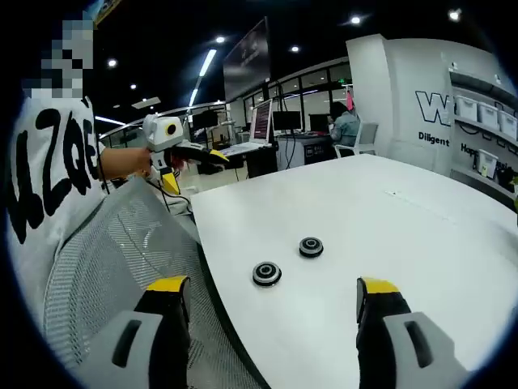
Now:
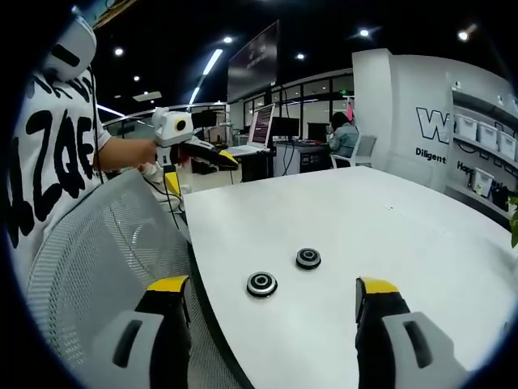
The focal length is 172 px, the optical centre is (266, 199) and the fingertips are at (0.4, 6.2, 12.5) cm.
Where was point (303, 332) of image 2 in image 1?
[308, 319]
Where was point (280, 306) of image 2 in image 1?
[284, 294]
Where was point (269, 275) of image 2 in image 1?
[273, 264]
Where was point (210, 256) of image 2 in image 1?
[217, 252]
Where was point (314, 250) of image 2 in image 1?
[316, 238]
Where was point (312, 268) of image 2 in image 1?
[314, 256]
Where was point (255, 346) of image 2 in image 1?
[261, 334]
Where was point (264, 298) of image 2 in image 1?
[269, 286]
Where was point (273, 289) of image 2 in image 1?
[278, 278]
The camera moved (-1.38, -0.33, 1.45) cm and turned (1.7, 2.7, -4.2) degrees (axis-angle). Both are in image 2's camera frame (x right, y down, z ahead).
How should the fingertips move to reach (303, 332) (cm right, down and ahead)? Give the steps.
In image 1: (308, 319)
Lens distortion: too large to triangulate
Depth ≈ 16.6 cm
Right of the camera ≈ 4.8 cm
Down from the camera ≈ 16.9 cm
Offset = (right, down, depth) - fingertips = (4.8, 16.9, 16.6) - (0.4, 6.2, 12.5) = (4.4, 10.7, 4.1) cm
Is that point where the fingertips would close? no
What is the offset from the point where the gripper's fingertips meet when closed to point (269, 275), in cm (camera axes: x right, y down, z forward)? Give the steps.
In image 1: (273, 264)
Lens distortion: small
With the camera's turn undone = (273, 264) rotated by (-1.7, -2.7, 4.2) degrees = (260, 270)
Shift in x = 260 - 269 = -9 px, too small to triangulate
Depth ≈ 24.4 cm
Right of the camera ≈ 0.6 cm
Down from the camera ≈ 11.5 cm
Offset = (right, down, depth) - fingertips = (0.6, 11.5, 24.4) - (0.4, 6.2, 12.5) = (0.2, 5.3, 11.9) cm
Is that point where the fingertips would close? no
